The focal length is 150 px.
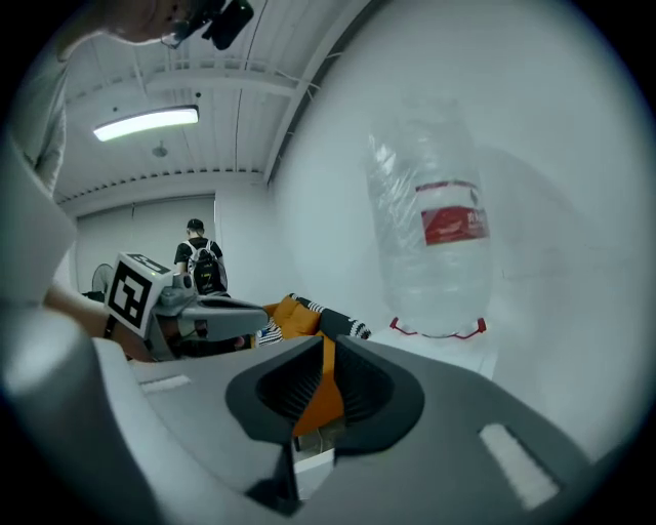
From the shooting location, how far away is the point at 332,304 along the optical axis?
47.50 inches

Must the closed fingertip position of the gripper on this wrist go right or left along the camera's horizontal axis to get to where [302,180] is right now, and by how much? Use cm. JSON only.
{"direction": "left", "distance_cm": 27.3}

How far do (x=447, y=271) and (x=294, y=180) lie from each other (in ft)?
5.87

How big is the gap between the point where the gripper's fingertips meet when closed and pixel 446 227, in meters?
0.24

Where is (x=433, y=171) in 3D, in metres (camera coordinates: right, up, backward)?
(0.173, 0.149, -0.214)

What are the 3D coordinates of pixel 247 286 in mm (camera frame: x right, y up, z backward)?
(-1365, -441, -2339)

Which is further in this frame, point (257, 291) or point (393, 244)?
point (257, 291)

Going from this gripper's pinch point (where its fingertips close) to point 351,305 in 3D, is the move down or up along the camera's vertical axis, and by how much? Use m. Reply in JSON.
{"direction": "down", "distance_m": 0.247}

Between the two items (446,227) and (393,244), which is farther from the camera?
(393,244)

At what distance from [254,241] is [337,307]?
2.00m

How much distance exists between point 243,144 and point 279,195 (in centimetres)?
92.5

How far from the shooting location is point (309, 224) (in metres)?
1.41

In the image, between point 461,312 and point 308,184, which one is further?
point 308,184

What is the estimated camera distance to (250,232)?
2448 mm

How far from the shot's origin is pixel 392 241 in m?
0.30

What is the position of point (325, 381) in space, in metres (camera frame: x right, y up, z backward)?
(-0.026, -0.577, -0.620)

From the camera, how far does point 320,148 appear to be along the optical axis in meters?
1.10

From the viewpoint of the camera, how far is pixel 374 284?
31.05 inches

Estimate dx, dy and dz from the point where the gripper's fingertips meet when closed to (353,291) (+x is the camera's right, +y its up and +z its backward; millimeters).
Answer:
(148, -150, -858)

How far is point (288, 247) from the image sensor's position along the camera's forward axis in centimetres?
202.1

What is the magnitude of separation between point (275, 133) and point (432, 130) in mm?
2248

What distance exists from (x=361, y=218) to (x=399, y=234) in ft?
1.88

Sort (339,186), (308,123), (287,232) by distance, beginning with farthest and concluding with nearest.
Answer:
1. (287,232)
2. (308,123)
3. (339,186)

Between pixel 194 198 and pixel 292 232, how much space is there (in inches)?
84.71

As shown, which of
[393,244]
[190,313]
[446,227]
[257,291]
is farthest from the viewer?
[257,291]

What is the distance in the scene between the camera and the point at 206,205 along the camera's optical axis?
7.365 ft

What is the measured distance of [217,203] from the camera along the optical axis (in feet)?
7.29
